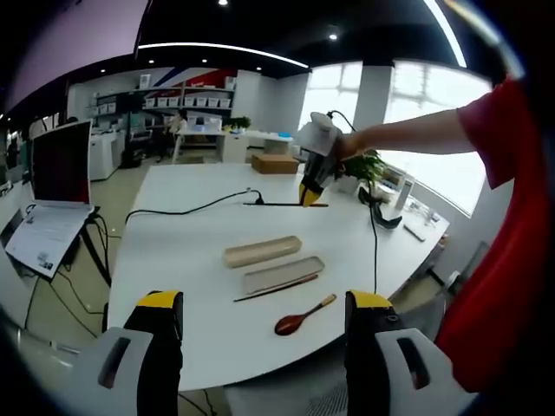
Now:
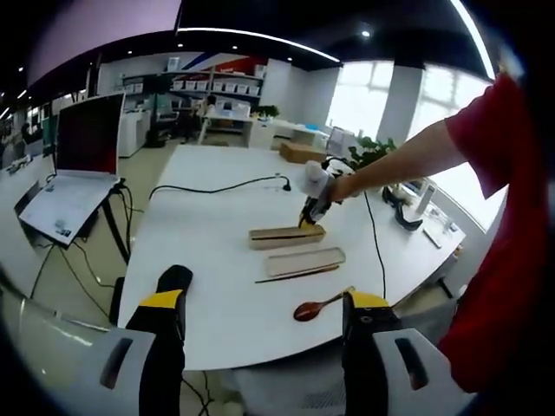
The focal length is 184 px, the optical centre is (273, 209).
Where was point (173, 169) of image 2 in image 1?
[146, 192]
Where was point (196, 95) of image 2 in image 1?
[168, 112]
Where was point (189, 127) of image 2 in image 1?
[163, 145]
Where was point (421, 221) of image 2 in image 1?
[400, 217]
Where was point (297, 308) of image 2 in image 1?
[277, 323]
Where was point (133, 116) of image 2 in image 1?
[108, 137]
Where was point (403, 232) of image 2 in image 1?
[383, 231]
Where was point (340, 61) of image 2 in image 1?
[309, 67]
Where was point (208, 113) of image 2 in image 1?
[181, 129]
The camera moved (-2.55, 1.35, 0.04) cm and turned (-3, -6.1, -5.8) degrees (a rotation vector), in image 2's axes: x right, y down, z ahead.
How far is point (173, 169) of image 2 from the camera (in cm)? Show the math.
Same point in image 1: (146, 192)
Lens distortion: too large to triangulate
Depth ≈ 73.4 cm
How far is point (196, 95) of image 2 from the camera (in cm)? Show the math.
Same point in image 1: (168, 112)
Lens distortion: too large to triangulate
Depth ≈ 422.6 cm
